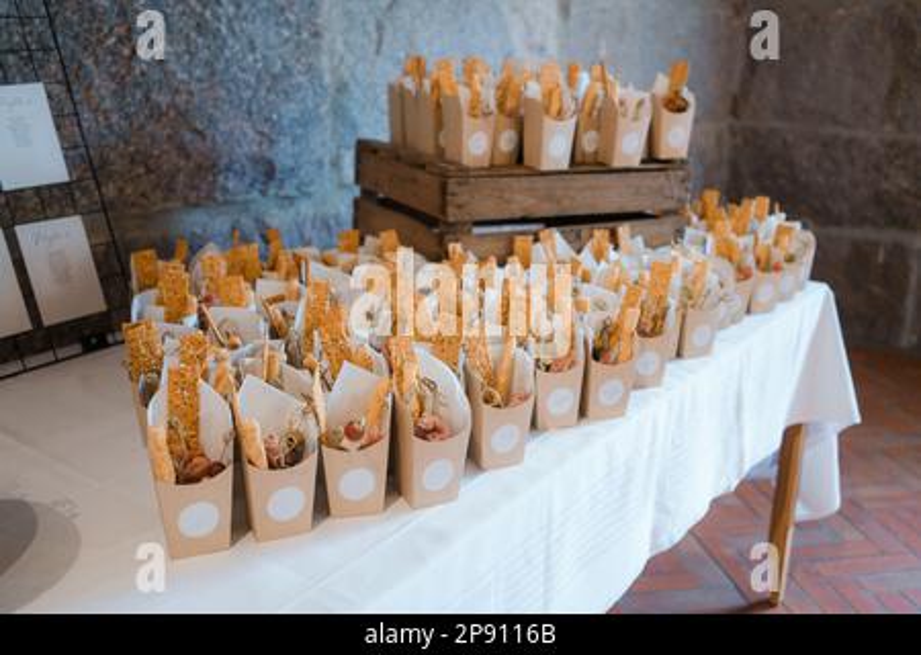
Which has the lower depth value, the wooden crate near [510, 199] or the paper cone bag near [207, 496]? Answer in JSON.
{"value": "paper cone bag"}
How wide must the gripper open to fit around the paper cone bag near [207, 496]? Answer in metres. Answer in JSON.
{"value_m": 0.07}
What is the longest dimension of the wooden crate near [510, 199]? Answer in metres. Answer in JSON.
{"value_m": 0.45}
